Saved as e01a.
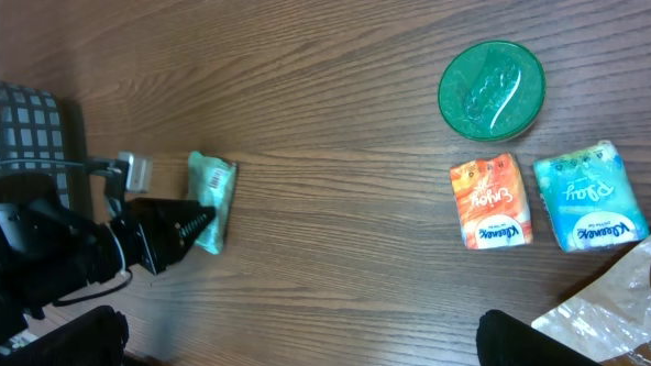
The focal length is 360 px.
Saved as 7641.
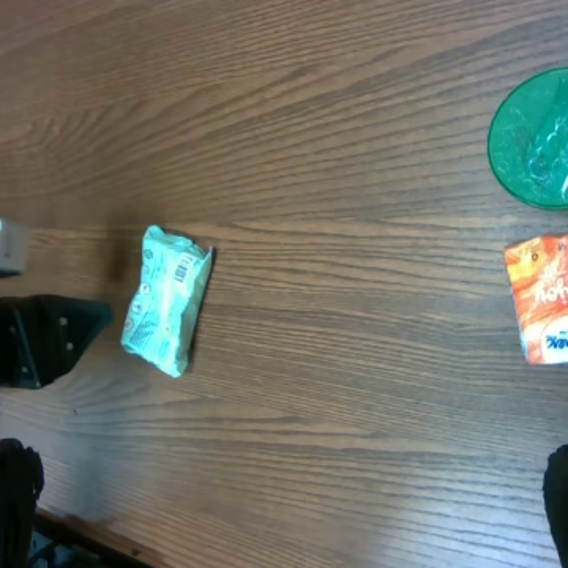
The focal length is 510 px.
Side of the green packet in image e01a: left.
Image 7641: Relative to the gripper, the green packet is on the left.
